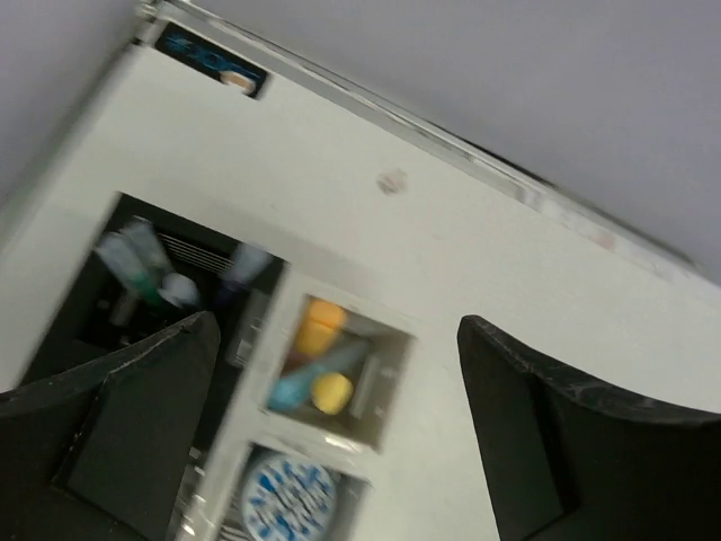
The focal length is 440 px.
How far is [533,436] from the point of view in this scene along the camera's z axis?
8.8 cm

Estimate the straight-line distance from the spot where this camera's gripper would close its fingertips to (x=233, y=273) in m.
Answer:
0.138

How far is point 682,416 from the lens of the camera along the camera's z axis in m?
0.061

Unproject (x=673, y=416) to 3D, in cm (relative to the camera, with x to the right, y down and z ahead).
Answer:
(4.6, 2.0, 6.2)

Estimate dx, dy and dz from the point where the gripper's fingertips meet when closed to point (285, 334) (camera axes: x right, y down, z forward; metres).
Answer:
(-0.034, 0.019, 0.114)

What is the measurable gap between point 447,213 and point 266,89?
219mm

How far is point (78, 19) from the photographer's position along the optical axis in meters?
0.347

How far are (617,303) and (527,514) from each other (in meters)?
0.470

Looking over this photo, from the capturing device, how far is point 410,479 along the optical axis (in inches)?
15.49

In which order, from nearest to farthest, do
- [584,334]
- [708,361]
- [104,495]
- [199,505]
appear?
[104,495]
[199,505]
[584,334]
[708,361]

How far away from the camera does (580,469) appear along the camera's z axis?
2.74 inches

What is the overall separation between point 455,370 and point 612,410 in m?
0.368

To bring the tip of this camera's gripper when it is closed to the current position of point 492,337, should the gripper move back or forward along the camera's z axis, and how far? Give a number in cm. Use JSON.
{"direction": "back", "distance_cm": 3.3}

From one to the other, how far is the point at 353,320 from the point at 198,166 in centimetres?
22.3

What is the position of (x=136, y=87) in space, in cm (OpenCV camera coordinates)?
(-19.8, -17.2, 40.3)

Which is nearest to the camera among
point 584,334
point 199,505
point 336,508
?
point 199,505

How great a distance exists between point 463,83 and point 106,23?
322 millimetres

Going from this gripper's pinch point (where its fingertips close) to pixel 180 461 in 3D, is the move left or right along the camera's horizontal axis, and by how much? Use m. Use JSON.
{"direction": "left", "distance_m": 0.042}

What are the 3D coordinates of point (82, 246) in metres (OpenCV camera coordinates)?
(-0.224, -0.024, 0.365)

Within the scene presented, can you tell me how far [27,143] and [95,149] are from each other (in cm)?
4.8

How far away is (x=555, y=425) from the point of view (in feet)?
0.256

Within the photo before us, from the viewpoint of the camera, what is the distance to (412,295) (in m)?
0.427

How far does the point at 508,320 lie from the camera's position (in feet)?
1.468

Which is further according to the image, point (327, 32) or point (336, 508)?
point (327, 32)

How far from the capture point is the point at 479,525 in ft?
1.314

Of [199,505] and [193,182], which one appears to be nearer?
[199,505]

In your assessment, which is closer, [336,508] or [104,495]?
[104,495]
